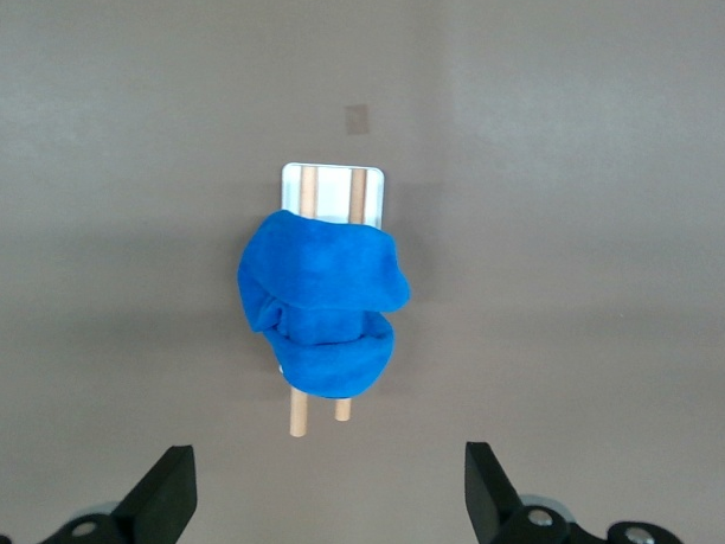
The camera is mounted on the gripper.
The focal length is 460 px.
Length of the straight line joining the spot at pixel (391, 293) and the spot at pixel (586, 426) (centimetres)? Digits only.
34.7

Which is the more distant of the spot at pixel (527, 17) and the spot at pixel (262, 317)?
spot at pixel (527, 17)

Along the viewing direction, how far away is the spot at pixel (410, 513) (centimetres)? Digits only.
58.4

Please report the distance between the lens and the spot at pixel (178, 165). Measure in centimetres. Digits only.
48.0

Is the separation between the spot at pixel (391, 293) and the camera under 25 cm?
Nope

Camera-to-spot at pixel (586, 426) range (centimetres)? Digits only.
57.2

